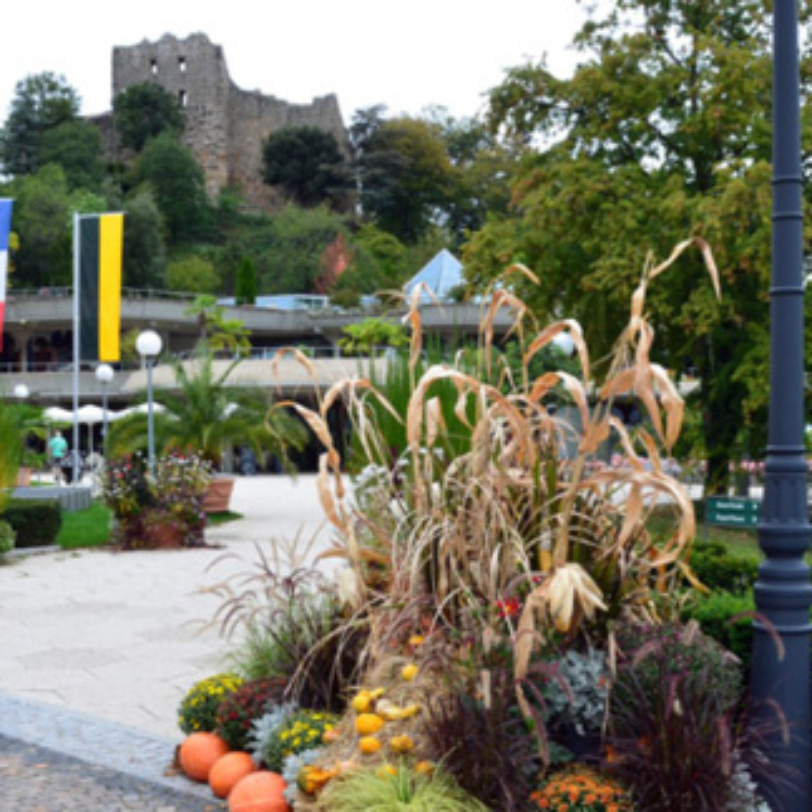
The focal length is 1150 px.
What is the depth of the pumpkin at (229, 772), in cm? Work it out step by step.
Edges: (211, 790), (249, 753)
Physical size ≈ 20.7 cm
Size in pixels = √((249 - 211)² + (790 - 753)²) = 53 px
Depth = focal length × physical size / size in pixels = 1150 × 20.7 / 53 = 449.2 cm
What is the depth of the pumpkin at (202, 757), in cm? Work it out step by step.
Edges: (213, 733), (184, 775)
Physical size ≈ 21.3 cm
Size in pixels = √((213 - 184)² + (775 - 733)²) = 51 px
Depth = focal length × physical size / size in pixels = 1150 × 21.3 / 51 = 480.3 cm
